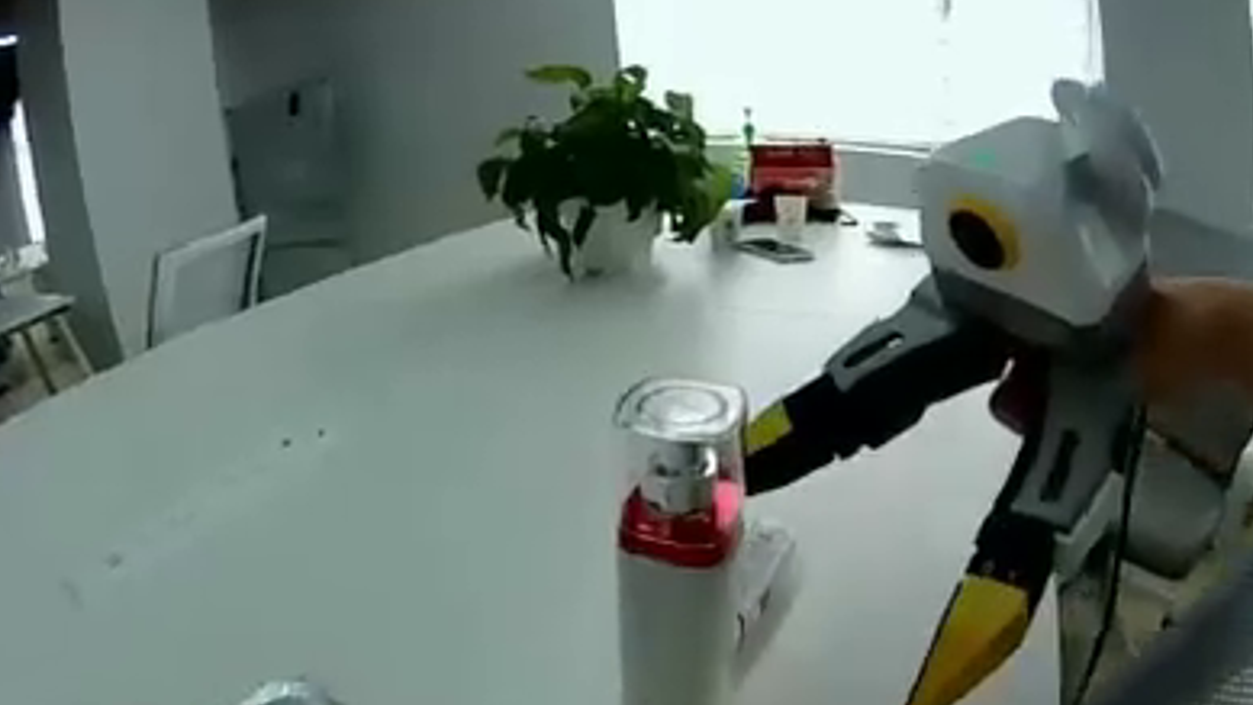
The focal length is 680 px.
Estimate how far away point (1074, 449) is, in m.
0.160
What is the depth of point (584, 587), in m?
0.386
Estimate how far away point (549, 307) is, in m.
0.909
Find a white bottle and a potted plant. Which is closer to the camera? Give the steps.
White bottle: pixel (681, 513), depth ≈ 21.1 cm
Potted plant: pixel (594, 178), depth ≈ 90.9 cm
Depths: 21.1 < 90.9
Closer to the camera: white bottle
